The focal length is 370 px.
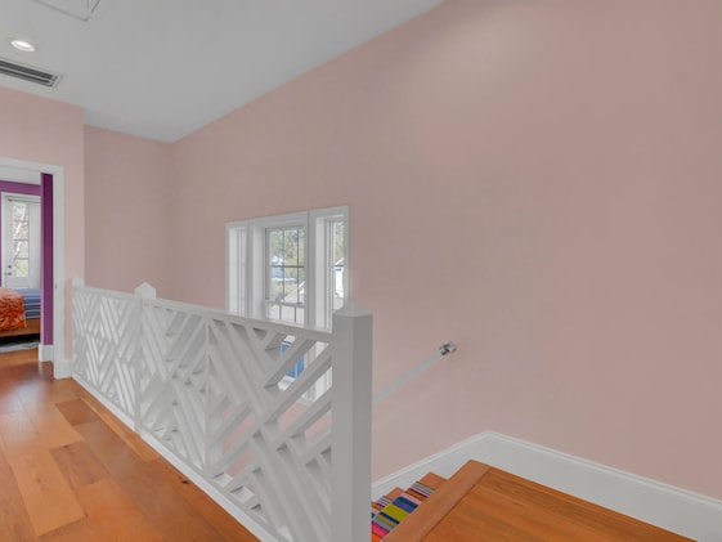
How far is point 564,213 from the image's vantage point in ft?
6.02

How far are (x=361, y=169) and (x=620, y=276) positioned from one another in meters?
1.69

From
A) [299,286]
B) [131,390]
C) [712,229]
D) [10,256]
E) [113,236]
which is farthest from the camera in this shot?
[10,256]

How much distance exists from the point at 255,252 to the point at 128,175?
6.98ft

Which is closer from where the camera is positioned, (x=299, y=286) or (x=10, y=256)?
(x=299, y=286)

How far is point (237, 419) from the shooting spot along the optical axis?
5.49 feet

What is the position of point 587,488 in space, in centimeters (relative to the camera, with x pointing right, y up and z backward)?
(103, -99, -174)

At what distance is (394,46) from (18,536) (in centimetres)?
323

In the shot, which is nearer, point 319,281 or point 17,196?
point 319,281

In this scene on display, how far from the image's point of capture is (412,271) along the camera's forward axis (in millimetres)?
2399

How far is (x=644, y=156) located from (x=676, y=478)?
52.3 inches

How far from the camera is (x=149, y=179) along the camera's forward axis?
15.1ft

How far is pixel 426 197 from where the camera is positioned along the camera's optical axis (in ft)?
7.64

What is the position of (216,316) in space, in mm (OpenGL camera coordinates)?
(-693, -215, -1770)

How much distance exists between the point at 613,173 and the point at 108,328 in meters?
3.45

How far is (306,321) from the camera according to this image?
10.3 ft

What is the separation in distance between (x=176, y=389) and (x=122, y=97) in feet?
9.66

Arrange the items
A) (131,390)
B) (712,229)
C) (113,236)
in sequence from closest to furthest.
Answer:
(712,229) → (131,390) → (113,236)

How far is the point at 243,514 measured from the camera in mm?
1642

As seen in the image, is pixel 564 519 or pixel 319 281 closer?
pixel 564 519

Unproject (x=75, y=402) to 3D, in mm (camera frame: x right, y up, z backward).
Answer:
(-2301, -1055, -2928)

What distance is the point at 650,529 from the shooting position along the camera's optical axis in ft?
5.19

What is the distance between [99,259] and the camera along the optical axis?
4168 mm
